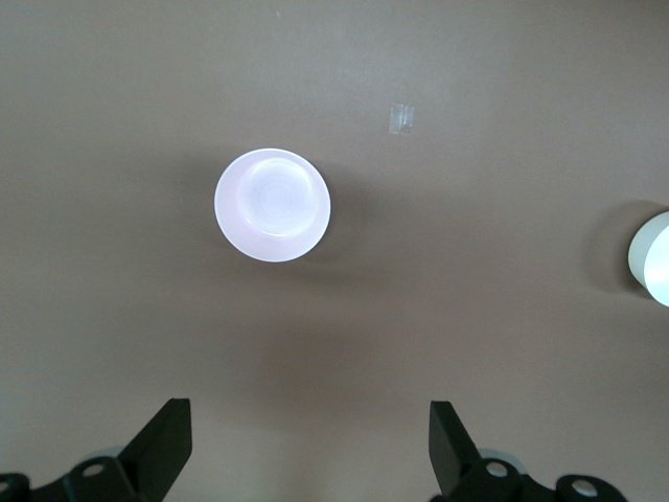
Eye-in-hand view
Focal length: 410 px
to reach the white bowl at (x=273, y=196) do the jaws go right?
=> no
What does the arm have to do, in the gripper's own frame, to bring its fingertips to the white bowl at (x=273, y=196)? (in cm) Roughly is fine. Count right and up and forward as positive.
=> [-6, 10, 31]
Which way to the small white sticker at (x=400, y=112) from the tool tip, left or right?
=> right
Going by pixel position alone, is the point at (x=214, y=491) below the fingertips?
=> yes
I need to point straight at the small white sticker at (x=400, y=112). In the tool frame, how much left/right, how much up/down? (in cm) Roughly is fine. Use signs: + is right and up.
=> [8, 19]
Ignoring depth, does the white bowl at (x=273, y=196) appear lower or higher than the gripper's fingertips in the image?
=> higher
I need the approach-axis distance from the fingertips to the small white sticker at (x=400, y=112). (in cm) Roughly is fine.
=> 29
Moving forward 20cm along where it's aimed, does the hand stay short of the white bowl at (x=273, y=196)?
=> yes
